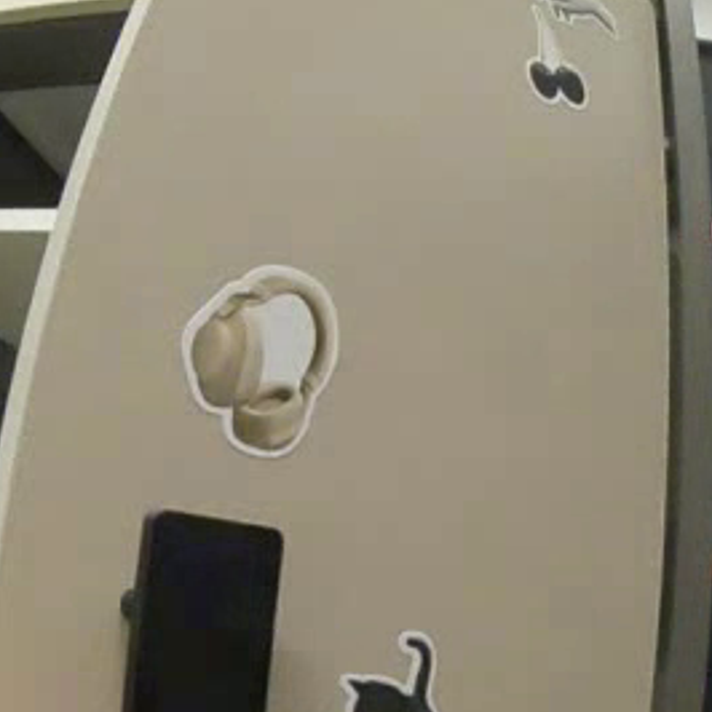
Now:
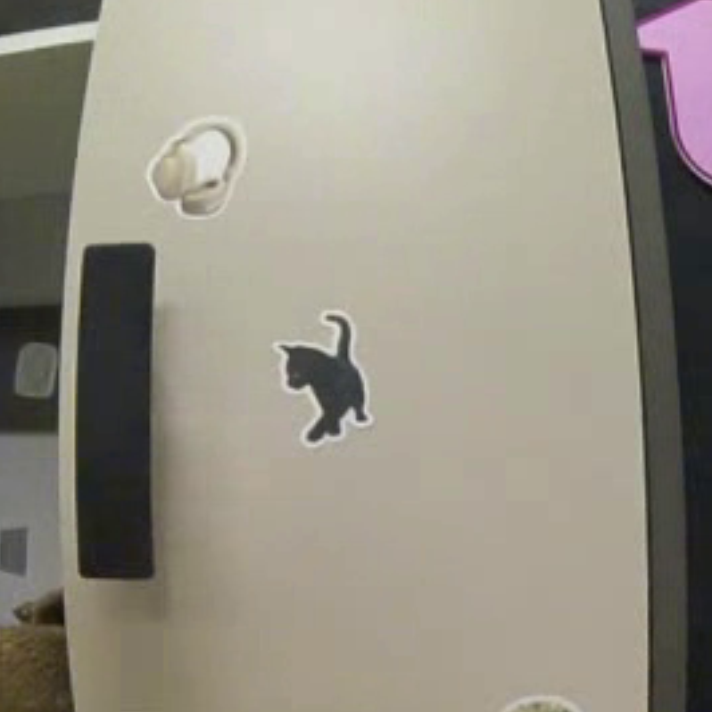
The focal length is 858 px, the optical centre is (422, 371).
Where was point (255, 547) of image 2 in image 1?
out of view
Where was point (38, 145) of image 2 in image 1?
hidden
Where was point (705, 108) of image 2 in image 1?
out of view
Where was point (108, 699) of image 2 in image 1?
out of view
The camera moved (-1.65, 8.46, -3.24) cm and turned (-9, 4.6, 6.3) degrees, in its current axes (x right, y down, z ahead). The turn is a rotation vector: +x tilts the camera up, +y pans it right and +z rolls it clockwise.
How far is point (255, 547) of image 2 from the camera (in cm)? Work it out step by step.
Match in image 1: out of view, so can't triangulate
Estimated depth ≈ 33.8 cm
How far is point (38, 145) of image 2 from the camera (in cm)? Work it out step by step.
Match in image 1: hidden, so can't triangulate
Estimated depth ≈ 57.8 cm
